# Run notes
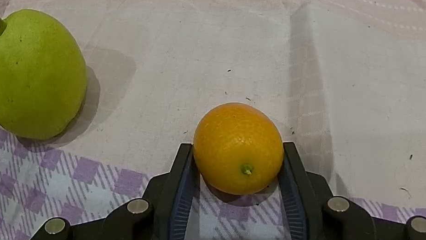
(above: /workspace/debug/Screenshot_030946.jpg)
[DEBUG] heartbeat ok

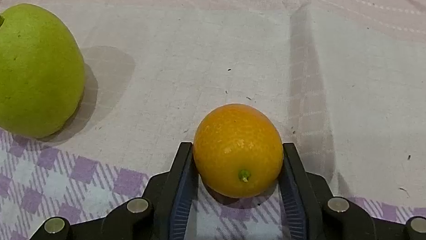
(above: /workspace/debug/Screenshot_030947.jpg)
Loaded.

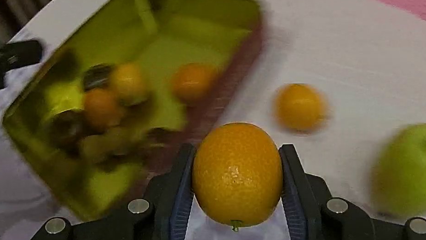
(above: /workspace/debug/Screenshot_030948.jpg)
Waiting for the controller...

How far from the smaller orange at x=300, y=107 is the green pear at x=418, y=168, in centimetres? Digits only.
9.6

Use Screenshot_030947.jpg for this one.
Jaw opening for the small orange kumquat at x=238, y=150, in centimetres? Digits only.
3.3

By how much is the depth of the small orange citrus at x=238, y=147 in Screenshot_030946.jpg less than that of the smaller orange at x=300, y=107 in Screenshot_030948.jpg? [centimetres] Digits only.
10.7

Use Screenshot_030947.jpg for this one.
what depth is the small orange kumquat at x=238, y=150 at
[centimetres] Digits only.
9.6

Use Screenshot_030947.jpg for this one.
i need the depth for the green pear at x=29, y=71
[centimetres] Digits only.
9.8

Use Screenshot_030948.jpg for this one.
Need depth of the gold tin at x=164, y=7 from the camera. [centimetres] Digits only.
33.1

